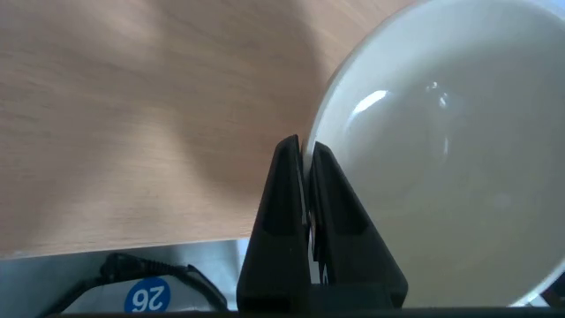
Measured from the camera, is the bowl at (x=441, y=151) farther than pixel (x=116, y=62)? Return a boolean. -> True
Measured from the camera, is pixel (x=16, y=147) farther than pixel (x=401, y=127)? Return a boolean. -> False
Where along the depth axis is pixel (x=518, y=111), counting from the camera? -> Around 138 millimeters.
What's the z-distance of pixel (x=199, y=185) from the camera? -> I'd estimate 131 millimeters.
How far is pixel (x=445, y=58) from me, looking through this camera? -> The camera is 131 millimeters from pixel (x=445, y=58).
